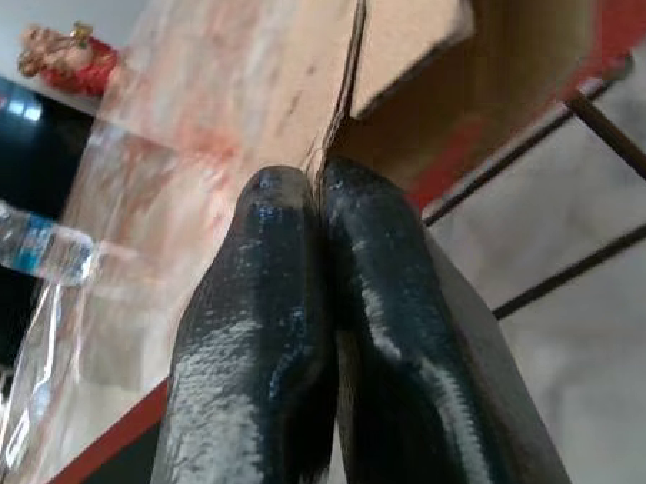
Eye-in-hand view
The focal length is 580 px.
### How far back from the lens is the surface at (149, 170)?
0.454 meters

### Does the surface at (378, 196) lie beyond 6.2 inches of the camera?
no

